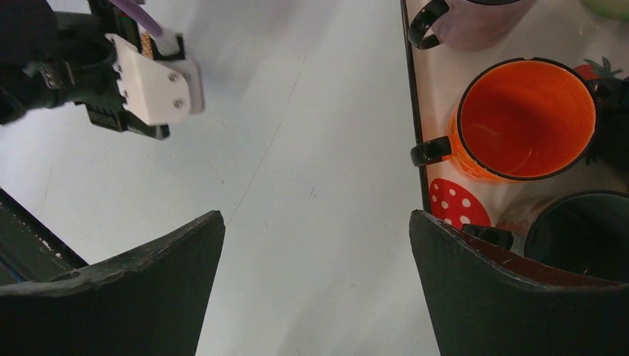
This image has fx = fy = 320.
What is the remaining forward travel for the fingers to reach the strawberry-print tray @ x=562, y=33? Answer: 21 cm
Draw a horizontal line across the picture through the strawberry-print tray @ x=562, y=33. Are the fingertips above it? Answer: no
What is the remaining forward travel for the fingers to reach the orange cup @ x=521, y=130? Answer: 14 cm
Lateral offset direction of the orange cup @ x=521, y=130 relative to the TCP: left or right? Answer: right
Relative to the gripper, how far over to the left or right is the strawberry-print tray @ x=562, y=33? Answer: 23 cm right
